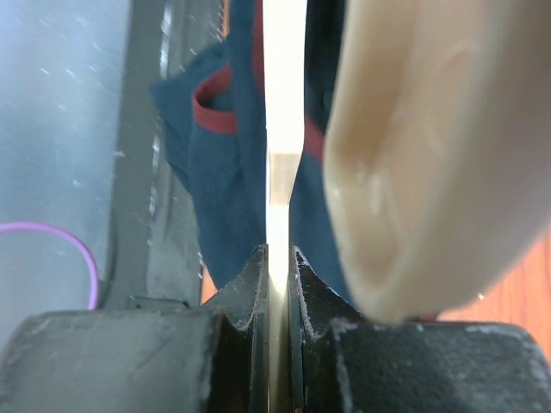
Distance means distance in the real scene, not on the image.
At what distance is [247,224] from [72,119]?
0.252 metres

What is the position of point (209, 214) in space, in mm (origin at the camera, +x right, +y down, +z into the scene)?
(-68, 3, 316)

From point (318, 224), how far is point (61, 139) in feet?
1.045

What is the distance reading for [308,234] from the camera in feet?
0.948

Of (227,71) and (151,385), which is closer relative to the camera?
(151,385)

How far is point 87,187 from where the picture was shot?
15.10 inches

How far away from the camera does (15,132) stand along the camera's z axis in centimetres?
39.6

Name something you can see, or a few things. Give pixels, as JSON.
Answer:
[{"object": "tan hanger", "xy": [282, 112]}]

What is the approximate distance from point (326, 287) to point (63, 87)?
43.3 centimetres

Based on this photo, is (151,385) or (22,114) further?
(22,114)

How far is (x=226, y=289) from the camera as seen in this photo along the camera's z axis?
0.093m

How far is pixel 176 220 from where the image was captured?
1.220 ft

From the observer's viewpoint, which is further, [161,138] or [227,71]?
[161,138]

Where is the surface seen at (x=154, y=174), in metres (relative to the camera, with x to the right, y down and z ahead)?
(-0.142, -0.042, 0.375)

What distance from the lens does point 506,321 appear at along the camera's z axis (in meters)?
0.330

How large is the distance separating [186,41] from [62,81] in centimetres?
15.5

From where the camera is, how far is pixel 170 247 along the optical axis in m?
0.372

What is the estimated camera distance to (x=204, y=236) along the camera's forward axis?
325 mm
